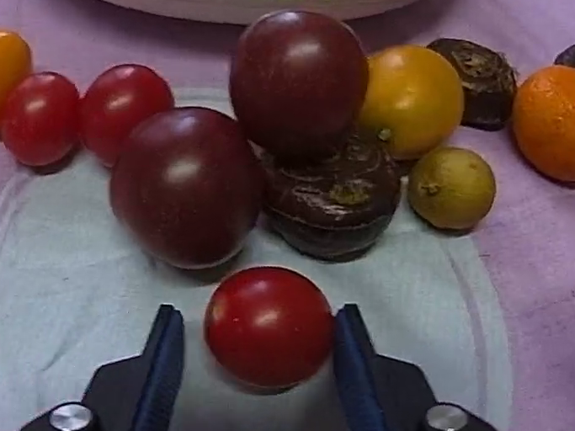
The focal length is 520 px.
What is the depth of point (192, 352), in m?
0.13
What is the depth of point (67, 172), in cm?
16.2
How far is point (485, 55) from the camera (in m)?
0.18
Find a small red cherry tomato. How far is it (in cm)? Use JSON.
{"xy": [268, 328], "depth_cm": 10.8}
